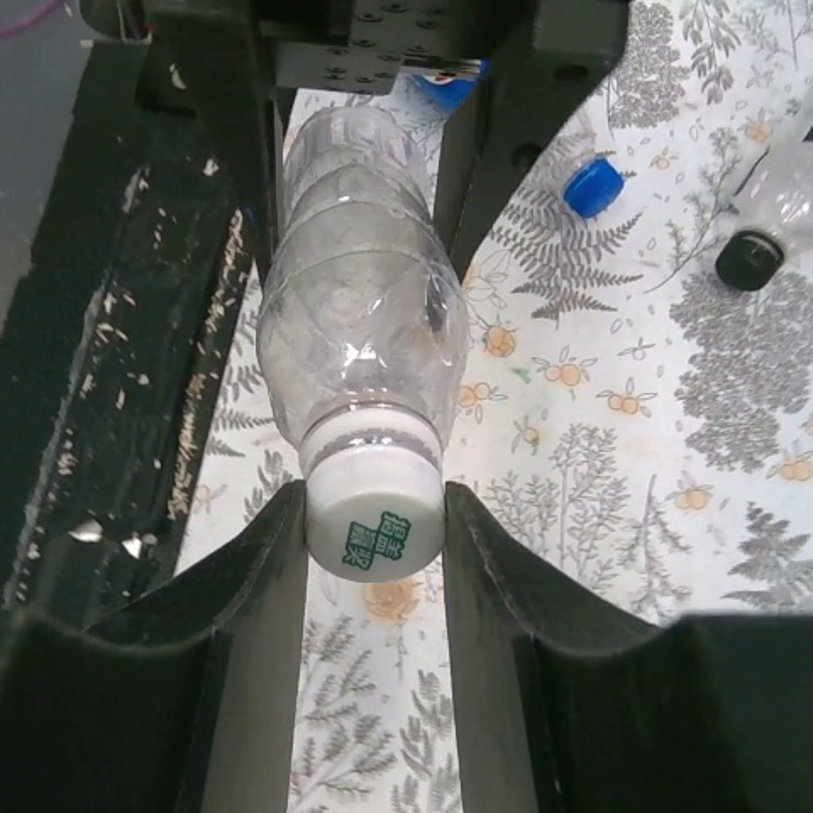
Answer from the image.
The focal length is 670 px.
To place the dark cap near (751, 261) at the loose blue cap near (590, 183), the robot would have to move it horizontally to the left in the image.
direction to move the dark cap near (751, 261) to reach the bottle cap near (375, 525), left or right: left
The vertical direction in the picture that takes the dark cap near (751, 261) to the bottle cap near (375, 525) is down.
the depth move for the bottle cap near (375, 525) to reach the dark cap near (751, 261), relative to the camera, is farther
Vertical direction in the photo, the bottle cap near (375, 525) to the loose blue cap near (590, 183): up.
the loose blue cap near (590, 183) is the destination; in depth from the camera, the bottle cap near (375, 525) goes farther
